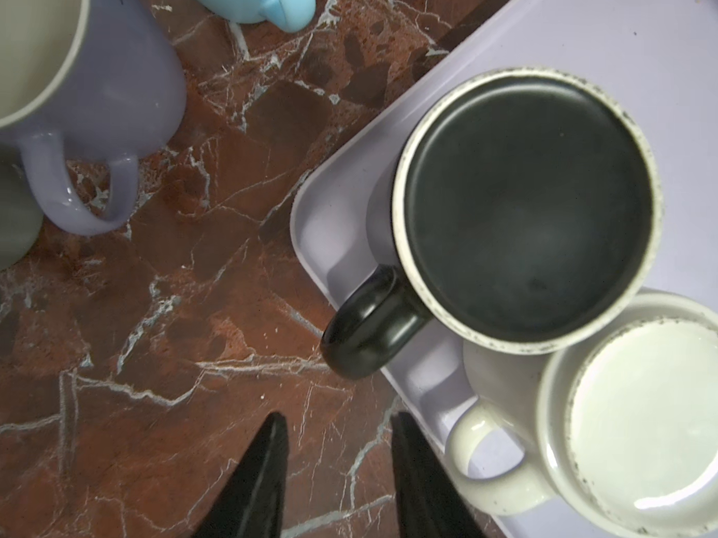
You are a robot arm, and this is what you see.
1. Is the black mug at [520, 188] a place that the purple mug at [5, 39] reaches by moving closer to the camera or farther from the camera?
closer
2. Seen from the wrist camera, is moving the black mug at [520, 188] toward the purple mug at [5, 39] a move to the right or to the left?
left
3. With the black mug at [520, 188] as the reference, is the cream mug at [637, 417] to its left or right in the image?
right
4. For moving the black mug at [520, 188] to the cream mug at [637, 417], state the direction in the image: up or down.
down
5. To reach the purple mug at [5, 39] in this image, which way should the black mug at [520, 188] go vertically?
up
